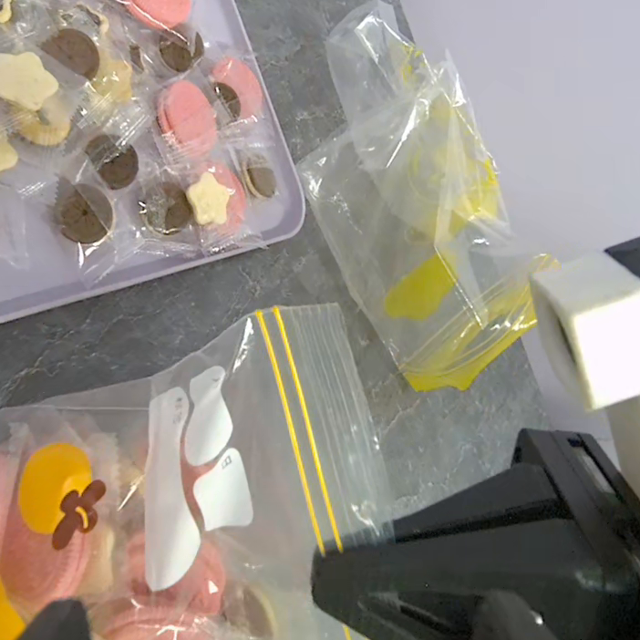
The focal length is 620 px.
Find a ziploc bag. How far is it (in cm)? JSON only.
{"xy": [399, 181], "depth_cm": 43.1}
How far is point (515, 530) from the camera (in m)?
0.158
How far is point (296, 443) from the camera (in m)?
0.172
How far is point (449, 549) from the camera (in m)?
0.157
